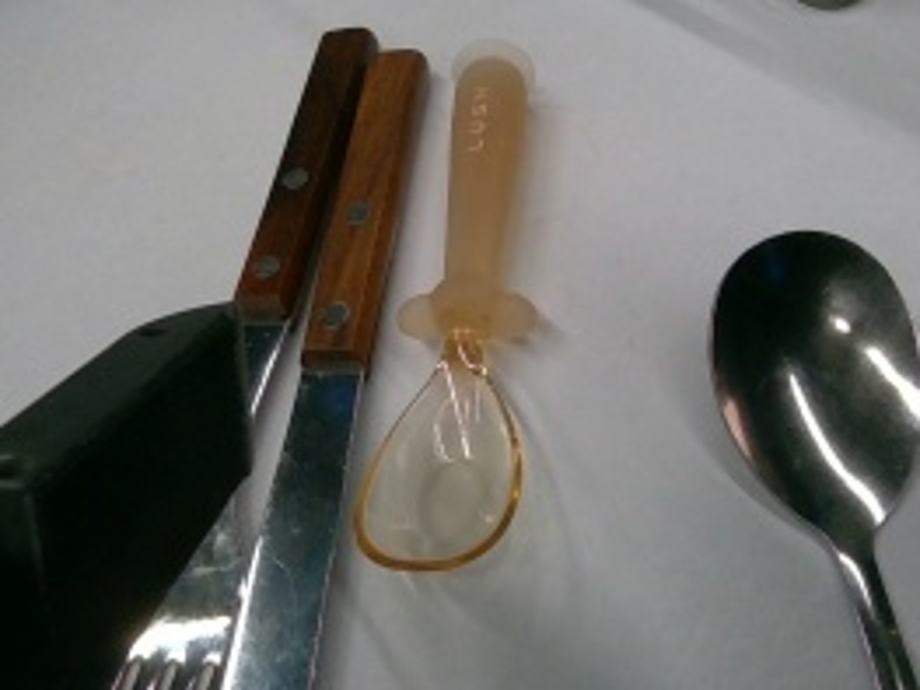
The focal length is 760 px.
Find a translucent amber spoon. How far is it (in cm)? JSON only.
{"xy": [442, 481], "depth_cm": 13.1}
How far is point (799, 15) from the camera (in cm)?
20.4
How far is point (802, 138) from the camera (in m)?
0.174
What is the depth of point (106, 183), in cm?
20.2
